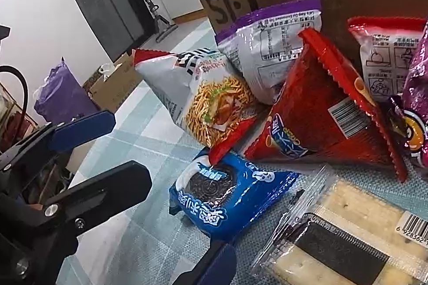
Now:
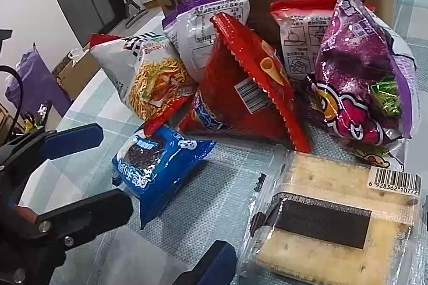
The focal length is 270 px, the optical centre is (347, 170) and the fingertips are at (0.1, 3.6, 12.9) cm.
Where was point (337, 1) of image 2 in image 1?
[426, 23]
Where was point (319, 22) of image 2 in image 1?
[406, 43]
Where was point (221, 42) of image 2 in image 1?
[312, 59]
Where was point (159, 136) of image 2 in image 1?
[226, 165]
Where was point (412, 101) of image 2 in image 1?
out of view
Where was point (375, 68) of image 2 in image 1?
out of view
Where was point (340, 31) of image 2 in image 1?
out of view
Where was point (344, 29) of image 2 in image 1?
out of view
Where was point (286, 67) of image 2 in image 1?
[367, 87]
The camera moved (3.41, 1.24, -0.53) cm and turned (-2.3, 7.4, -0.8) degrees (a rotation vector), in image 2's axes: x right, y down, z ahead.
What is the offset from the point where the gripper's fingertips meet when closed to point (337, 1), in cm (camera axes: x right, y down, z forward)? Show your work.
Match in image 1: (426, 23)
Lens distortion: too large to triangulate
Depth by eye ≈ 13.3 cm
Right of the camera ≈ -0.6 cm
Down from the camera ≈ -9.7 cm
Offset = (right, down, depth) - fingertips = (-0.6, -9.7, 13.3) - (0.1, 3.6, 12.9) = (-0.7, -13.3, 0.4) cm
Between the fingers? no
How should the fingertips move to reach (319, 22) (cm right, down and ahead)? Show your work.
Match in image 1: (406, 43)
Lens distortion: too large to triangulate
Depth by eye ≈ 14.7 cm
Right of the camera ≈ -1.7 cm
Down from the camera ≈ -9.1 cm
Offset = (right, down, depth) - fingertips = (-1.7, -9.1, 14.7) - (0.1, 3.6, 12.9) = (-1.8, -12.7, 1.8) cm
Between the fingers? no
